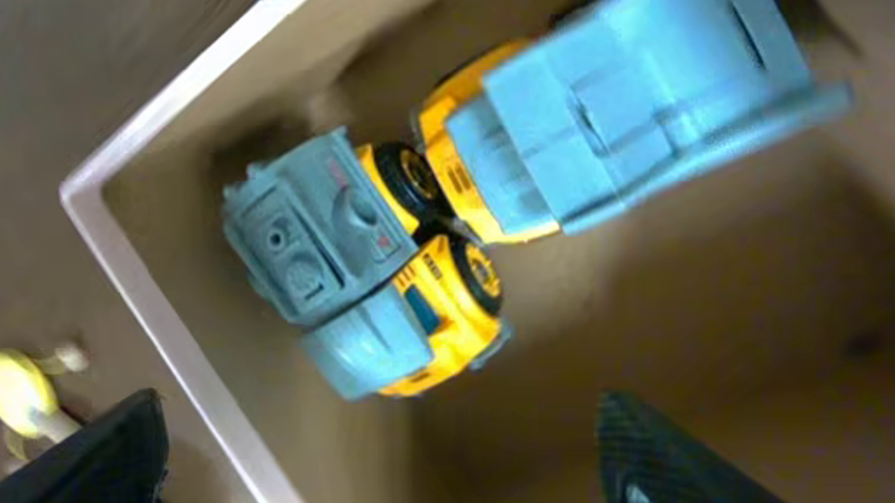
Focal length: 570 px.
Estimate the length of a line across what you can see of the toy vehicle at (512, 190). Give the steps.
Physical size ≈ 15.1 cm
Opposite edges: (280, 309), (797, 46)
Size in the image = √((797 - 280)² + (309 - 46)²) = 580 px
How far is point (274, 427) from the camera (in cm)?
17.9
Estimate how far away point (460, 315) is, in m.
0.186
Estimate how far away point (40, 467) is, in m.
0.067
